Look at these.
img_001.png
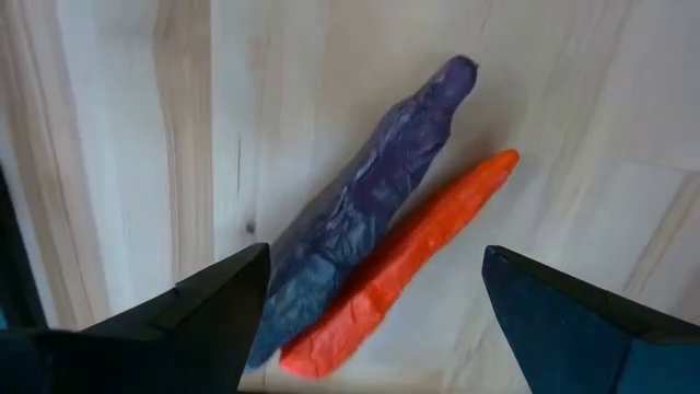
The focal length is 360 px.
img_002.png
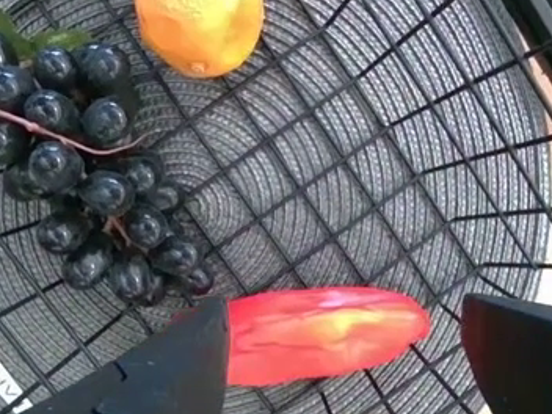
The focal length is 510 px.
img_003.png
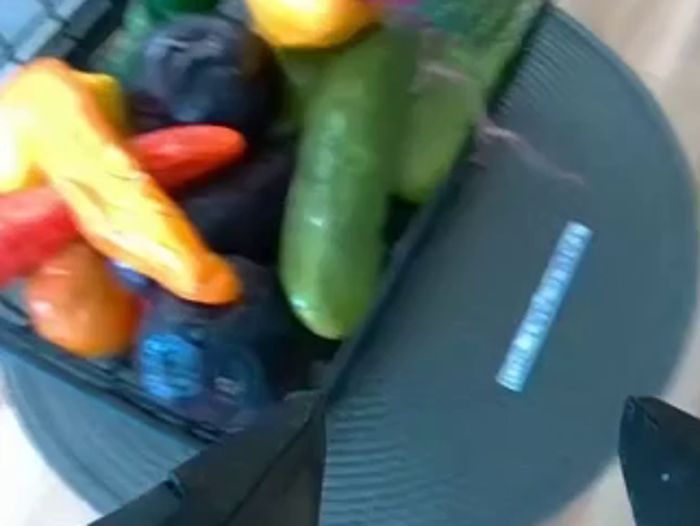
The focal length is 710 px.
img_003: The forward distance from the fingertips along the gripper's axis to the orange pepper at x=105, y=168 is 147 millimetres.
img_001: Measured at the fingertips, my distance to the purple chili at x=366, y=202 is 30 millimetres.
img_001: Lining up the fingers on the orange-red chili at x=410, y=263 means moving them 15 millimetres right and 21 millimetres down.
